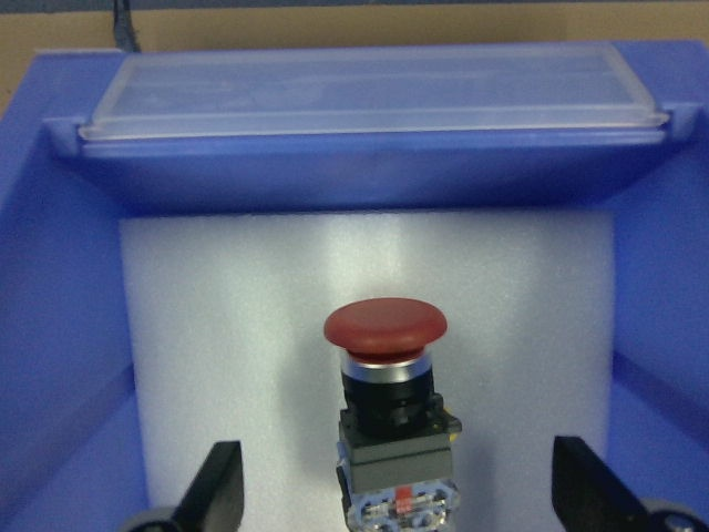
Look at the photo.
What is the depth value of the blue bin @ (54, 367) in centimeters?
13.6 cm

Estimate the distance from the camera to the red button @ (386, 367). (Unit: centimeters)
15.7 cm

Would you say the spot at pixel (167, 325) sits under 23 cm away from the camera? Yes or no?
yes

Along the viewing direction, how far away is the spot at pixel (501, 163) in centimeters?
14.9 cm

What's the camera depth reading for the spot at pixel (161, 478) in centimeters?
19.1 cm

